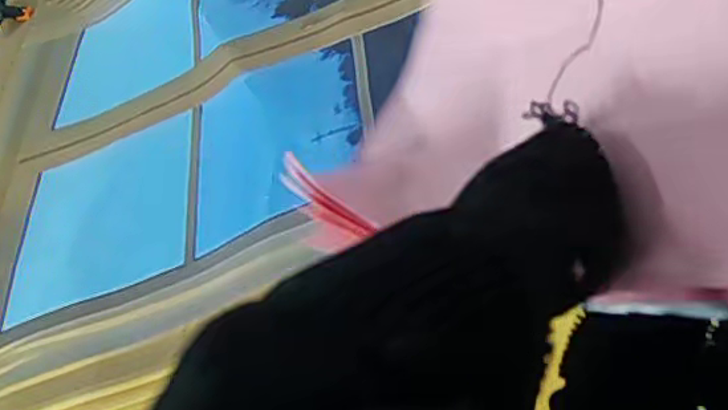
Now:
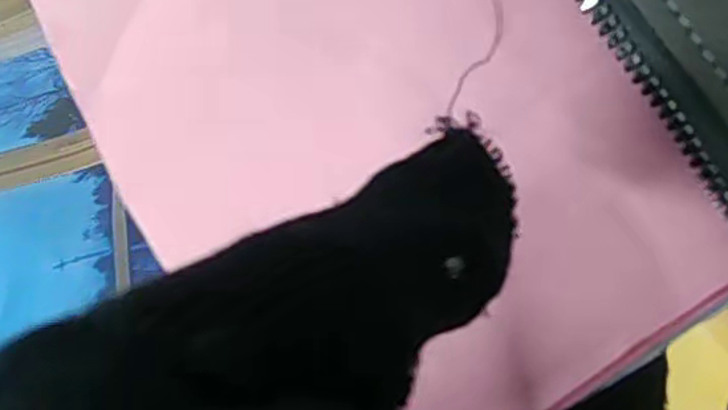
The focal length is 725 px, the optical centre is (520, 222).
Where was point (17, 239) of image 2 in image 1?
[277, 112]
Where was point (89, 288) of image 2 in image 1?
[343, 160]
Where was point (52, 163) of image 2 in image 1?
[301, 41]
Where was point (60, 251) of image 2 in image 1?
[316, 124]
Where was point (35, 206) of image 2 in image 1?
[289, 81]
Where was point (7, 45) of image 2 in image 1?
out of view
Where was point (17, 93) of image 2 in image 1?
out of view
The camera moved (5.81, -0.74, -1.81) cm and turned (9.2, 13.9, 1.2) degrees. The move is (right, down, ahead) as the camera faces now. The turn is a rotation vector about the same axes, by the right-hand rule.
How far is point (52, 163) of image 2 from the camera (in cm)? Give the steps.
Match in image 1: (301, 41)
Lens distortion: small
With the camera's turn undone = (301, 41) rotated by (-9.2, -13.9, -1.2) degrees = (96, 155)
Disparity in x = 96 - 52 = 44 px
Pixels from centre = 96 - 520 = -424 px
Depth = (focal length · move right - pixels from centre · move ahead) / disparity = (725 · 5.81 - (-424) · (-1.81)) / 44 = (4212.25 - 767.44) / 44 = 3444.81 / 44 = 78.3 cm
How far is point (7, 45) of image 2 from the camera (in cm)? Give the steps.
Match in image 1: out of view, so can't triangulate
Estimated depth ≈ 91.6 cm
